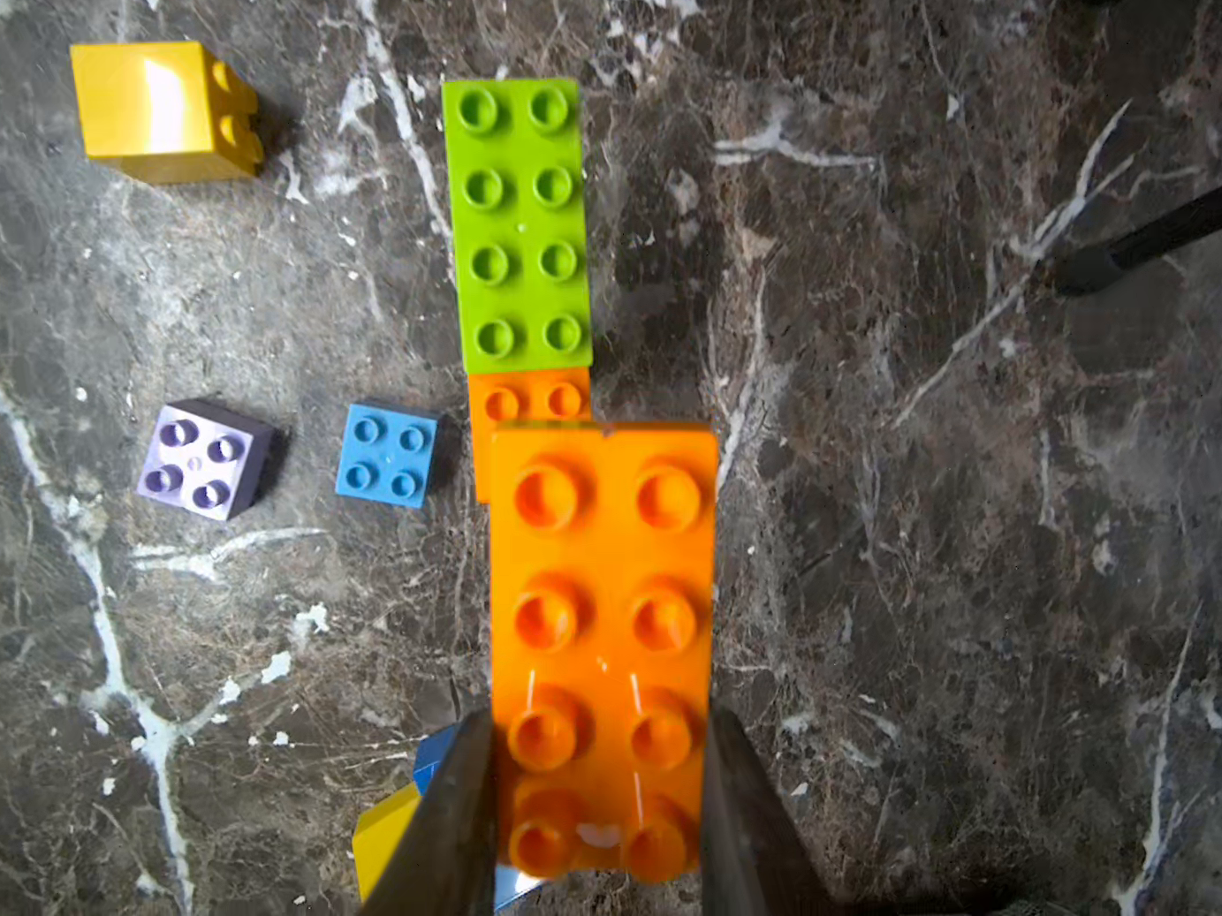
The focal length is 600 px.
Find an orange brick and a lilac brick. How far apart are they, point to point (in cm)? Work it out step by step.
Orange brick: pixel (605, 494), depth ≈ 8.2 cm
Lilac brick: pixel (210, 446), depth ≈ 20.8 cm
Offset across the image ≈ 13.5 cm
Depth offset = 20.8 − 8.2 = 12.6 cm
Straight-line distance = √(offset across the image² + depth offset²) = √(13.5² + 12.6²) = 18.5 cm
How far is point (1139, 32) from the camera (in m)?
0.262
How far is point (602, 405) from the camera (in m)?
0.247
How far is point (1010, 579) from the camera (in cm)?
27.9
